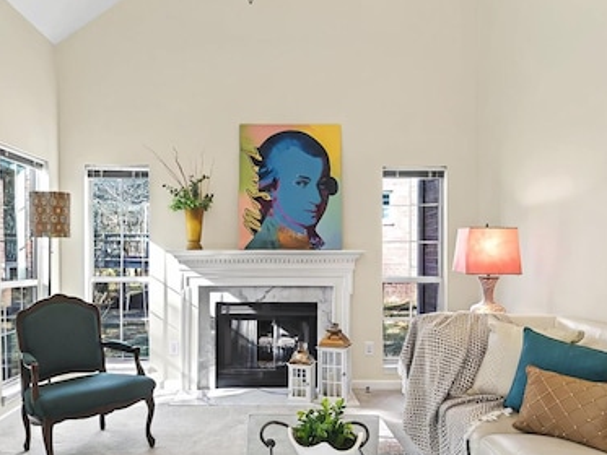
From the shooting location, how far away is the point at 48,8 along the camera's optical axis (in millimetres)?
4431

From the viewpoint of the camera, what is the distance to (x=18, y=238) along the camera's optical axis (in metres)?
4.36

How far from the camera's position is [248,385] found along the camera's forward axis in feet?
15.9

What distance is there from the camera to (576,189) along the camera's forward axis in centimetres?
347

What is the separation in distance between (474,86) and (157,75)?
288 centimetres

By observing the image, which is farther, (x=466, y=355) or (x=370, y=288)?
(x=370, y=288)

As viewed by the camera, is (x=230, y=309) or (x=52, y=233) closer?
(x=52, y=233)

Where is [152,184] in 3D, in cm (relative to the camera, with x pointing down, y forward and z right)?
(-38, 492, -136)

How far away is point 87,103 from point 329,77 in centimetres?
218

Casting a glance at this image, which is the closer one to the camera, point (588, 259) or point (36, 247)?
point (588, 259)

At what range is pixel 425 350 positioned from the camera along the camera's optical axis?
124 inches

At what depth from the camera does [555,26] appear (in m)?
3.75

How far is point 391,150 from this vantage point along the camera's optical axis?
16.3 feet

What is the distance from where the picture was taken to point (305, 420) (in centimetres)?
214

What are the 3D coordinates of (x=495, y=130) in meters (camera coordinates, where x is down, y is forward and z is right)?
(-0.82, 4.66, 1.64)

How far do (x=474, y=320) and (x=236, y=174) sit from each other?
2.59 m

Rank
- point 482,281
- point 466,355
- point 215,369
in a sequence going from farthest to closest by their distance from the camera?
point 215,369
point 482,281
point 466,355

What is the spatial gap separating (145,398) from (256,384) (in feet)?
4.94

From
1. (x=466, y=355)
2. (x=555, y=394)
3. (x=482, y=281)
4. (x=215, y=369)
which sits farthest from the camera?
(x=215, y=369)

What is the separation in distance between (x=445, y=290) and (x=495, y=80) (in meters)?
1.89

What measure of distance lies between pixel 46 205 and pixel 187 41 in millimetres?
1962

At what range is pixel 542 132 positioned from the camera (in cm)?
391

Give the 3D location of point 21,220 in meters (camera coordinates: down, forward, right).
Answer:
(-0.05, 4.42, -2.27)
